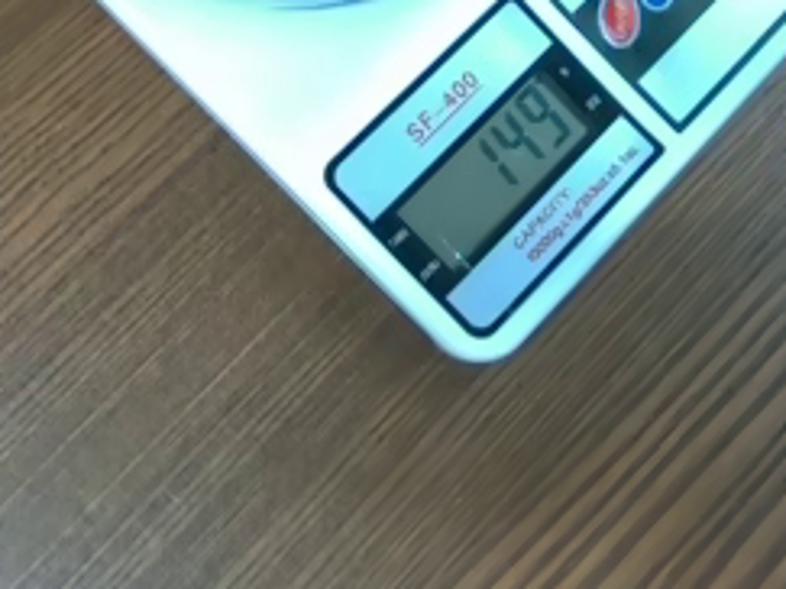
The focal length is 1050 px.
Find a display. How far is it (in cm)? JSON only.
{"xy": [532, 137], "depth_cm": 25.7}
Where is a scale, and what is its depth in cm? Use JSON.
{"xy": [480, 95], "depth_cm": 25.6}
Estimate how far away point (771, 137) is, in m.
0.283
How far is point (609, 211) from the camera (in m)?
0.257
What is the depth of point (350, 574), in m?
0.249
